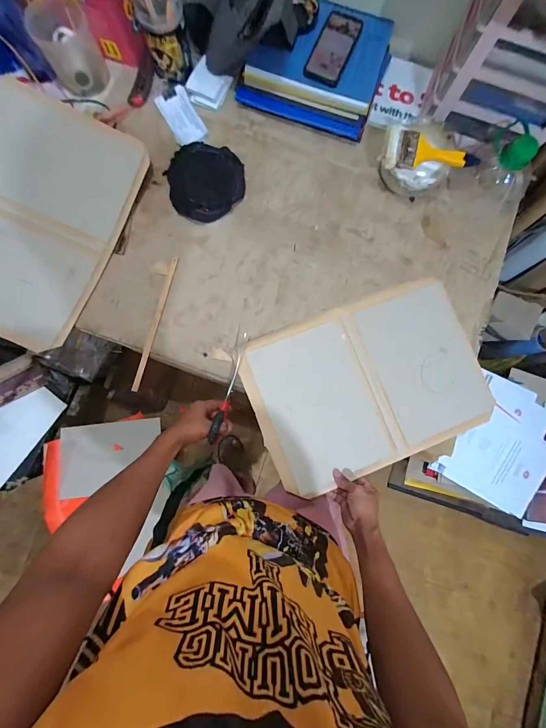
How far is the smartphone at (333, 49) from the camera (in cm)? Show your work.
Edges: (349, 14), (318, 82)
Real size across the line of sight ≈ 16.0 cm
Apparent size = √((349 − 318)² + (82 − 14)²) = 75 px
Focal length ≈ 320 px
Depth = focal length × real size ÷ apparent size = 320 × 16.0 ÷ 75 = 68.3 cm
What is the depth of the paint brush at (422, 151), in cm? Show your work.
Edges: (383, 155), (480, 160)
Real size across the line of sight ≈ 19.5 cm
Apparent size = √((480 − 383)² + (160 − 155)²) = 97 px
Depth = focal length × real size ÷ apparent size = 320 × 19.5 ÷ 97 = 64.3 cm
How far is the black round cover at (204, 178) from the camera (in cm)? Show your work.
Edges: (163, 174), (244, 174)
Real size across the line of sight ≈ 17.9 cm
Apparent size = 244 − 163 = 81 px
Depth = focal length × real size ÷ apparent size = 320 × 17.9 ÷ 81 = 70.7 cm
